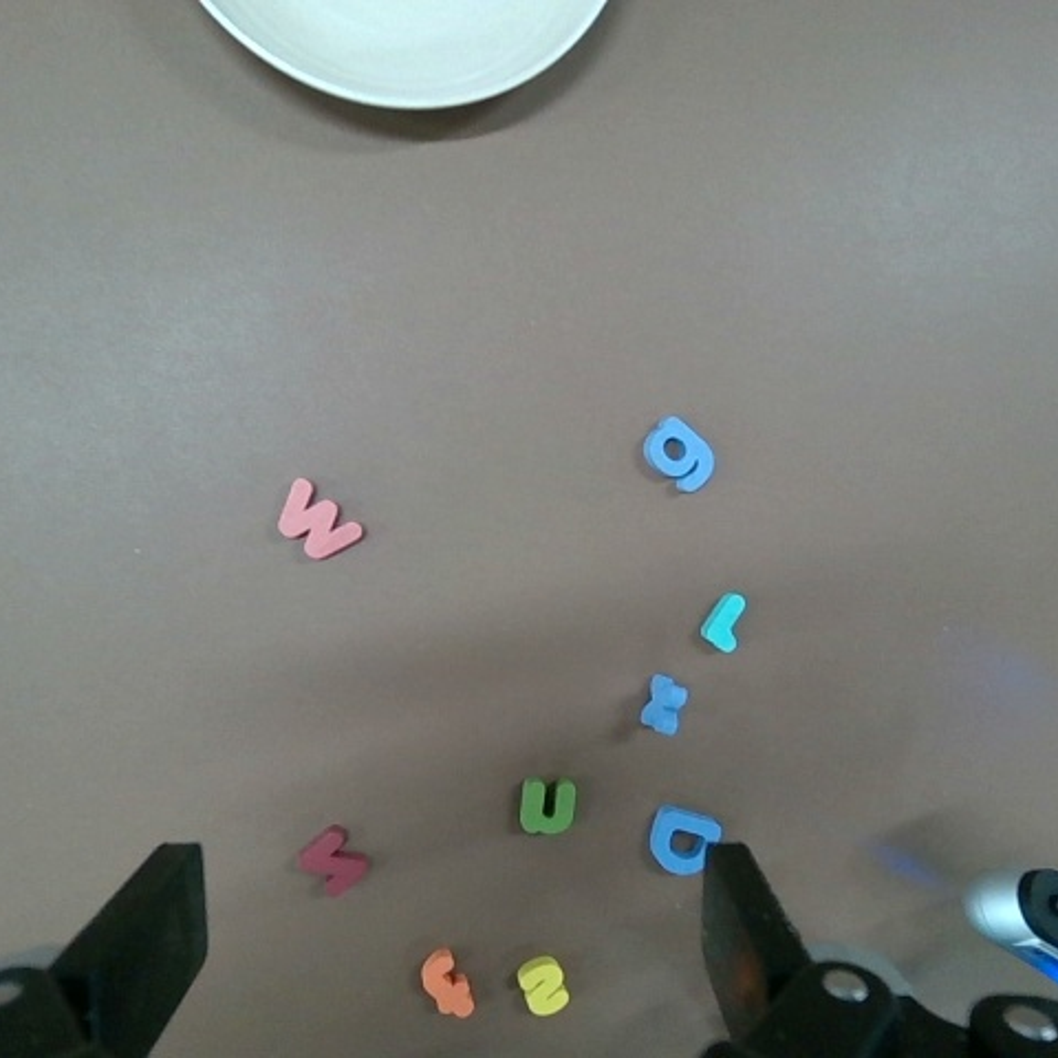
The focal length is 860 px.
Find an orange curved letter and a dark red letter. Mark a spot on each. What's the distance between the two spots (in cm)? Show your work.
Orange curved letter: pixel (446, 979), depth ≈ 38.6 cm
Dark red letter: pixel (333, 858), depth ≈ 37.3 cm
Difference in the image plane ≈ 7.7 cm
Depth difference = 38.6 − 37.3 = 1.3 cm
Straight-line distance = √(difference in the image plane² + depth difference²) = √(7.7² + 1.3²) = 7.8 cm
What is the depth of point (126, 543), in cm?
35.6
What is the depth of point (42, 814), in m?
0.356
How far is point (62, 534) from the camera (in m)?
0.351
